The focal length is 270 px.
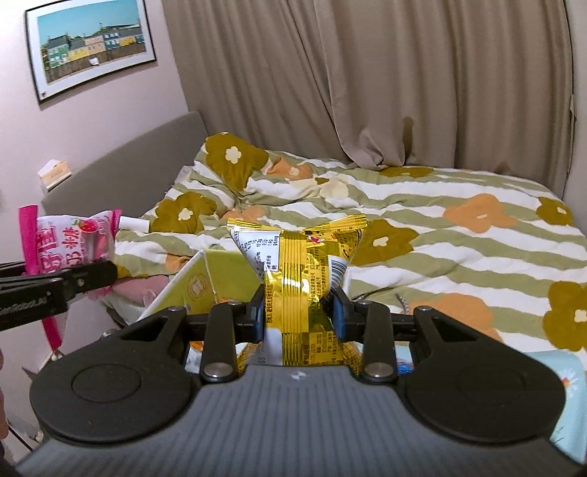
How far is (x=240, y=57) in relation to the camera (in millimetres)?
1237

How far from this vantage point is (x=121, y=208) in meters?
1.061

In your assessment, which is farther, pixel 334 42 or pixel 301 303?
pixel 334 42

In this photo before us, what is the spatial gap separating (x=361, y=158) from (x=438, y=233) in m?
0.564

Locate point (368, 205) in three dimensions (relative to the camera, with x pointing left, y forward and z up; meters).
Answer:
(-0.268, 1.014, 0.087)

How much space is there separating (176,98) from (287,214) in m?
1.090

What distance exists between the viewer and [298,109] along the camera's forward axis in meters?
1.343

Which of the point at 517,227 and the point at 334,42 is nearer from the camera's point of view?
the point at 517,227

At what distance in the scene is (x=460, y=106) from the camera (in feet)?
3.341

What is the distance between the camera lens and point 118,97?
105.4cm

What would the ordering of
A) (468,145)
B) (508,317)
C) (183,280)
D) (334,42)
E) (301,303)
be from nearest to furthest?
(301,303) → (183,280) → (508,317) → (334,42) → (468,145)

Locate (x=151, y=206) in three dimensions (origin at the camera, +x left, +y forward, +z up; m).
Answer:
(0.712, 1.205, 0.105)

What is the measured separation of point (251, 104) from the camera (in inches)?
55.66

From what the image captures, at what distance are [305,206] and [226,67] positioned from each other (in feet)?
3.069

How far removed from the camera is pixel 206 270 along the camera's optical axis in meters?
0.434

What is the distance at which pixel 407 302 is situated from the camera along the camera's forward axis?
2.051ft

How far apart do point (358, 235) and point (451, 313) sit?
1.896ft

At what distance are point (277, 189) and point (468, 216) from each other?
2.452 feet

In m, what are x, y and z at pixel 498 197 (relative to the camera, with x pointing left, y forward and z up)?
(-0.763, 0.828, 0.117)

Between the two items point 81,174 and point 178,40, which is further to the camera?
point 178,40

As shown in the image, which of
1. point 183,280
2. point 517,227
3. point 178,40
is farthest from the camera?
point 178,40

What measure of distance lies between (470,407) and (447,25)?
1333 mm

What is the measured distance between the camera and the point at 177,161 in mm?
1358
